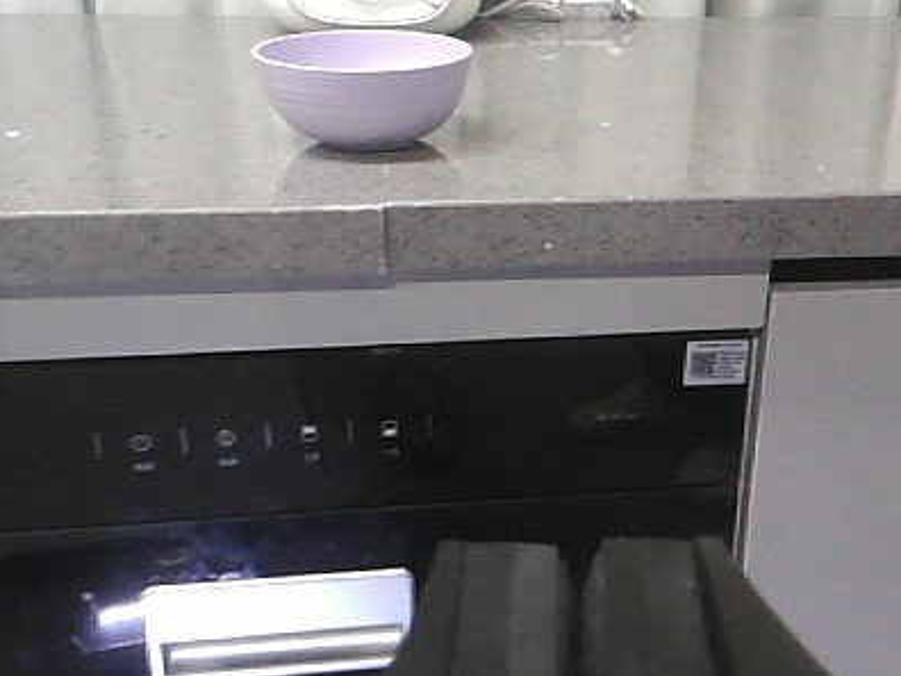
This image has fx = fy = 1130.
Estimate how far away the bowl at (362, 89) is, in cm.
66.9
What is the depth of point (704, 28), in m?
1.162
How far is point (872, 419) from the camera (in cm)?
71.8
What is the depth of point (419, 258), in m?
0.626
